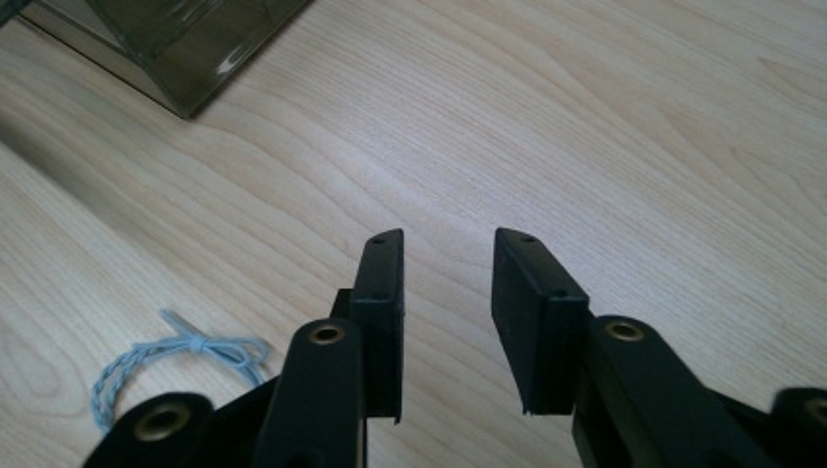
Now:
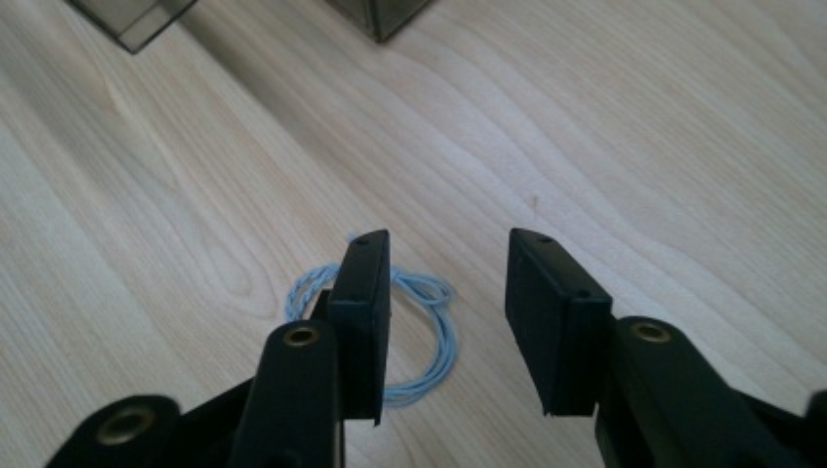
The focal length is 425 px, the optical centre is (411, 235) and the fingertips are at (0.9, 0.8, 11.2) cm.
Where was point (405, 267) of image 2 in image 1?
[222, 332]
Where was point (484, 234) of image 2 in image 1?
[300, 287]
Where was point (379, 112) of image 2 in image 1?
[191, 184]
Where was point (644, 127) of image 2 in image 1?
[443, 158]
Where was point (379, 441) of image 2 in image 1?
out of view
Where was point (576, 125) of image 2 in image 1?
[380, 167]
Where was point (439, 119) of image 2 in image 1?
[250, 183]
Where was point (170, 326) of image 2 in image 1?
out of view
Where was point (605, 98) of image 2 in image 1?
[405, 138]
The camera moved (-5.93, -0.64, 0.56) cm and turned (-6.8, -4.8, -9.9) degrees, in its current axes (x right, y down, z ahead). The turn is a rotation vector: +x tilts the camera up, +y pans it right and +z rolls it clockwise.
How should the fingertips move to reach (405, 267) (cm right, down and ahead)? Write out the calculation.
In image 1: (222, 332)
Lens distortion: small
Without the rotation = (222, 332) rotated by (6.8, 4.8, 9.9) degrees = (257, 249)
Shift in x = 257 - 405 = -148 px
Pixels from centre = 257 - 411 = -154 px
Depth = (focal length × move right - pixels from centre × move ahead) / shift = (425 × (-5.93) - (-154) × 0.56) / (-148) = (-2520.25 - (-86.24)) / (-148) = -2434.01 / (-148) = 16.4 cm
Right of the camera = (x - centre x) × depth / focal length = (405 - 411) × 16.4 / 425 = -0.2 cm
Down from the camera = (y - centre y) × depth / focal length = (267 - 235) × 16.4 / 425 = 1.2 cm
From the fingertips = (right, down, depth) - fingertips = (-0.2, 1.2, 16.4) - (0.9, 0.8, 11.2) = (-1.1, 0.4, 5.2) cm
Would the fingertips close on that exact spot? no
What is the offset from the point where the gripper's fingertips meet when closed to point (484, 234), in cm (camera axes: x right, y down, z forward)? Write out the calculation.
In image 1: (300, 287)
Lens distortion: small
Without the rotation = (300, 287) rotated by (6.8, 4.8, 9.9) degrees = (335, 220)
Shift in x = 335 - 484 = -149 px
Pixels from centre = 335 - 411 = -76 px
Depth = (focal length × move right - pixels from centre × move ahead) / shift = (425 × (-5.93) - (-76) × 0.56) / (-149) = (-2520.25 - (-42.56)) / (-149) = -2477.69 / (-149) = 16.6 cm
Right of the camera = (x - centre x) × depth / focal length = (484 - 411) × 16.6 / 425 = 2.9 cm
Down from the camera = (y - centre y) × depth / focal length = (234 - 235) × 16.6 / 425 = 0.0 cm
From the fingertips = (right, down, depth) - fingertips = (2.9, 0.0, 16.6) - (0.9, 0.8, 11.2) = (2.0, -0.8, 5.4) cm
Would the fingertips close on that exact spot? no
